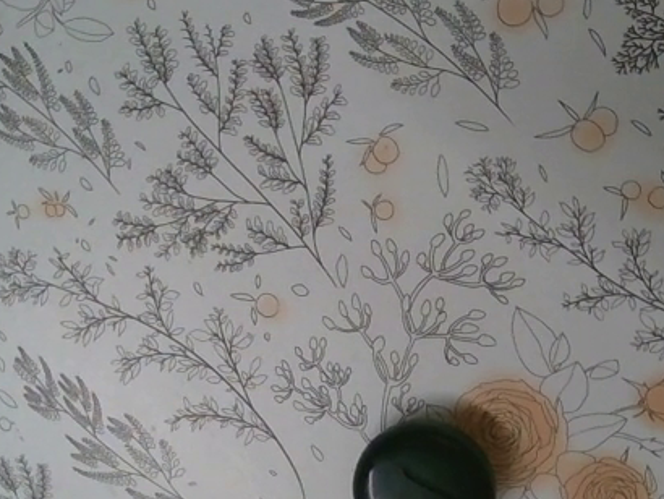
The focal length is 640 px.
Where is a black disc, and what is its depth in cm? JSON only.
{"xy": [425, 490], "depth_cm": 21.4}
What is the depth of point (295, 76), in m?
0.223
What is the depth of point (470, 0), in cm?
20.7
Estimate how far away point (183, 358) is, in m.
0.247
